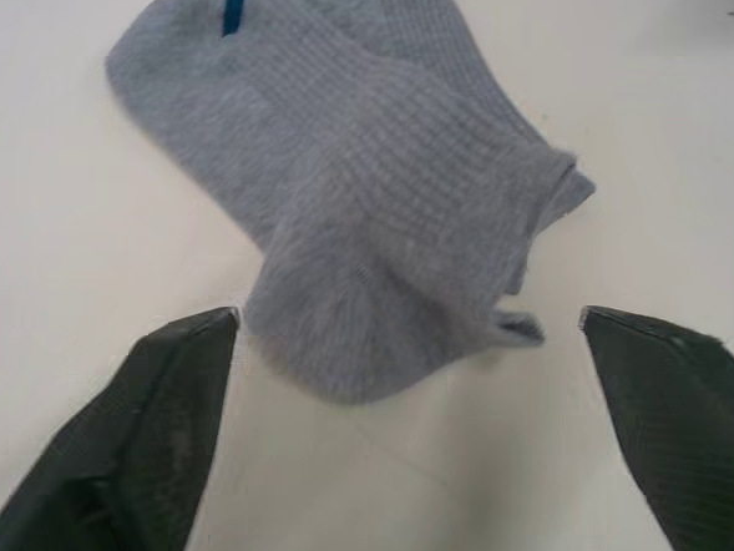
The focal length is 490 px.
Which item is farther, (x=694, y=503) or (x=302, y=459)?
(x=302, y=459)

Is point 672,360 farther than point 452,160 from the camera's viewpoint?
No

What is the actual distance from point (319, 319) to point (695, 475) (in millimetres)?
83

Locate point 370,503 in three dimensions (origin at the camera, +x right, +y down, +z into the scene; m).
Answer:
(0.001, 0.061, 0.130)

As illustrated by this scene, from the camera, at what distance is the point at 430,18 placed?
0.589 feet

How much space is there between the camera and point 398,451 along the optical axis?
13.6 centimetres

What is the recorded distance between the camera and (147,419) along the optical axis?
0.062 m

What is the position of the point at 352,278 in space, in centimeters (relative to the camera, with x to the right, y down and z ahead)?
(-0.4, 0.1, 12.3)

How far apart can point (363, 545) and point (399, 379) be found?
0.043m

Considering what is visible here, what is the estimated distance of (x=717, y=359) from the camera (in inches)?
2.74

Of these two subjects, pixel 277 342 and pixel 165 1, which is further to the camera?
pixel 165 1

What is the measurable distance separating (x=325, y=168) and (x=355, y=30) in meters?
0.071

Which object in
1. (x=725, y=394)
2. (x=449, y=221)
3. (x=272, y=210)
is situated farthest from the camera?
(x=272, y=210)

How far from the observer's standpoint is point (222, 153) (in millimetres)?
160

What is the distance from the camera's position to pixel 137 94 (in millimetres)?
174

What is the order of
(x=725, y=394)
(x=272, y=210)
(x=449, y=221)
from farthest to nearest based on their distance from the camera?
(x=272, y=210) → (x=449, y=221) → (x=725, y=394)

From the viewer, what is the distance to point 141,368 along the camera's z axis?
0.229 feet

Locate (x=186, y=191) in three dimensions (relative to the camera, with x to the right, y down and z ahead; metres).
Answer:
(-0.063, -0.029, 0.169)

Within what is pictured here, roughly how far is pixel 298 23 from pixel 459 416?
0.140 m

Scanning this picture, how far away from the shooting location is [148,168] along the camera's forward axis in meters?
0.173

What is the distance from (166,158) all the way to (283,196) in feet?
0.190

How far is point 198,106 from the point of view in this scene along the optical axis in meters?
0.170
